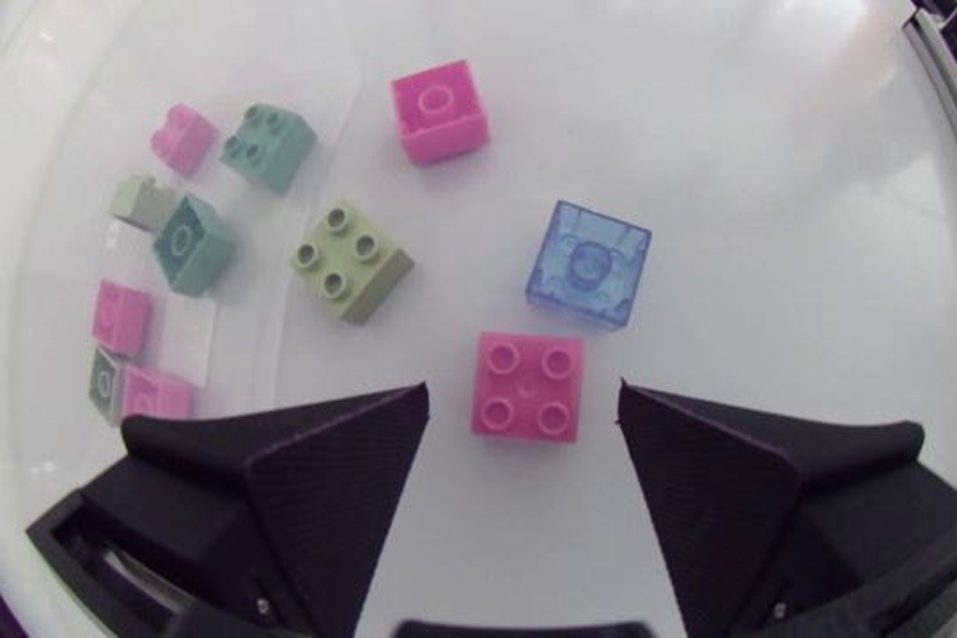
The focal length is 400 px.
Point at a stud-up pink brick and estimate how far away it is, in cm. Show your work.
Pixel: (529, 365)
Endpoints: (476, 382), (579, 391)
Apparent span = sqrt((579 - 476)^2 + (391 - 382)^2) = 103 px
Physical span: about 3.0 cm
Depth = focal length * physical span / apparent span = 400 * 3.0 / 103 = 11.7 cm
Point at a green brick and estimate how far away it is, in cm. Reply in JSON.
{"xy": [351, 264], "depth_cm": 12.3}
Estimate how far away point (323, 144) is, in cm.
15.4
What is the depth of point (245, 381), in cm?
13.3
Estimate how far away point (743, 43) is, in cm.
16.6
